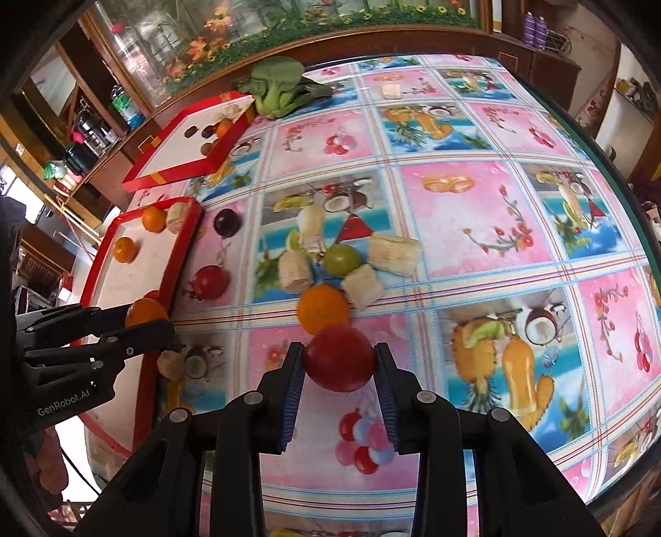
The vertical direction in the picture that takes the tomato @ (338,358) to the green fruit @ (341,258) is up.
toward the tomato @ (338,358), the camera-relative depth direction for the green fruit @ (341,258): closer
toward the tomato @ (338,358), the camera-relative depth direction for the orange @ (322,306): closer
